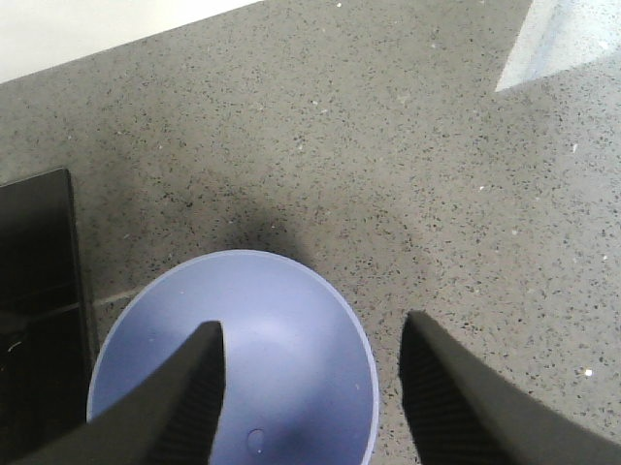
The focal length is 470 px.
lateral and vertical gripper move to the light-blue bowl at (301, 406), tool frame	Left by 0.7 cm and down by 14.1 cm
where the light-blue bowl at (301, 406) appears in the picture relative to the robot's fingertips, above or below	Below
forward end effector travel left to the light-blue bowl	14.0 cm
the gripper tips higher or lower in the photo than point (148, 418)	Higher
